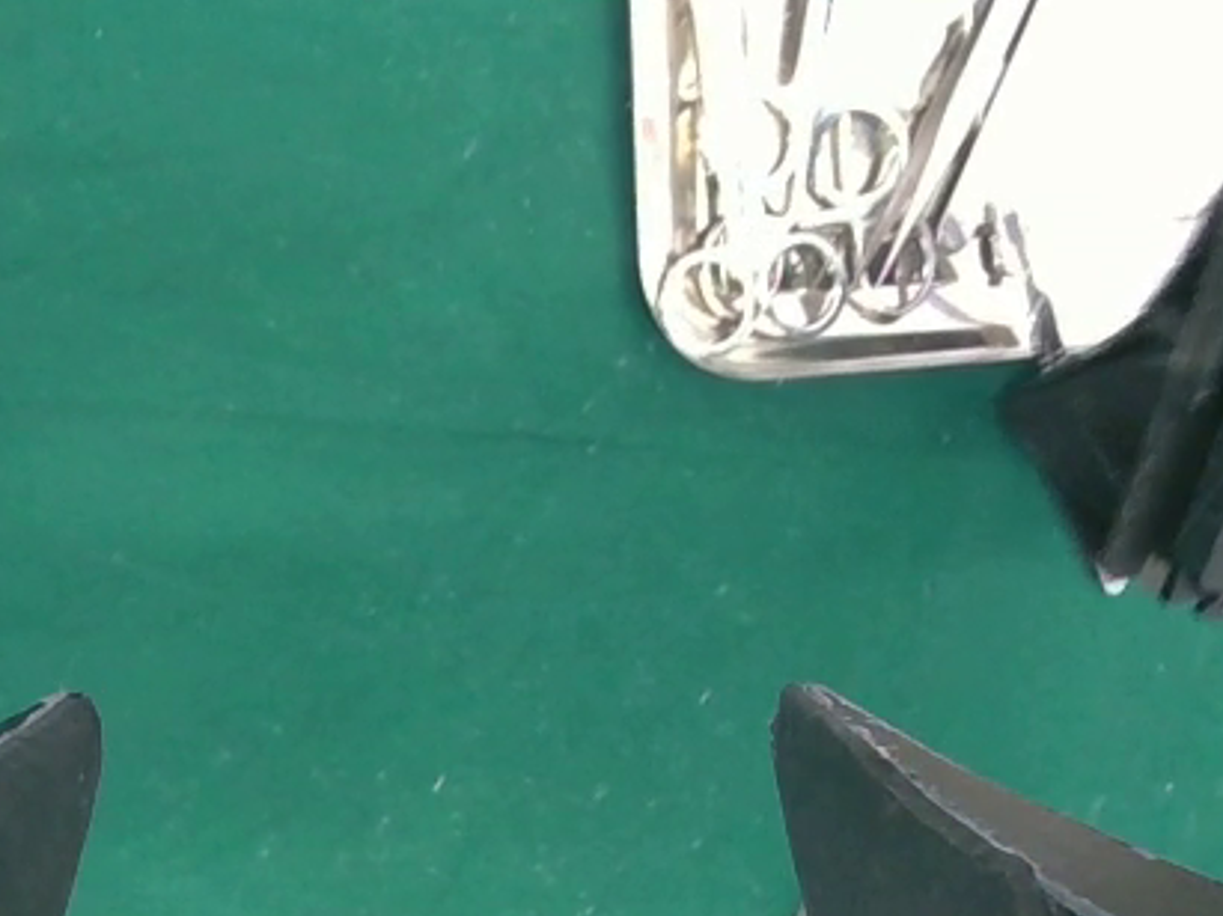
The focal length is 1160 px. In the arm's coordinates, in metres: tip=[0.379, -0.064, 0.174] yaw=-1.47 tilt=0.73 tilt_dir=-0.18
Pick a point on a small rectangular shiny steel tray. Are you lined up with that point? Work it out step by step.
Small rectangular shiny steel tray: pixel (1200, 43)
Going straight down, the gripper lands at: (312, 518)
Offset right in the picture ≈ 0.265 m
Offset up in the picture ≈ 0.137 m
Picture right, in the arm's axes = (cos(yaw), sin(yaw)) = (cos(-1.47), sin(-1.47)) = (0.101, -0.995)
Picture up, in the arm's axes = (-sin(yaw), cos(yaw)) = (0.995, 0.101)
Move = offset right · picture right + offset up · picture up = 0.265 · (0.101, -0.995) + 0.137 · (0.995, 0.101) = (0.163, -0.250) m
New position = tip + move = (0.379, -0.064) + (0.163, -0.250) = (0.542, -0.314) m
Distance to move = √(0.163² + (-0.250)²) = 0.298 m
Lined up (within 0.02 m)? 0.298 ≥ 0.02, so no
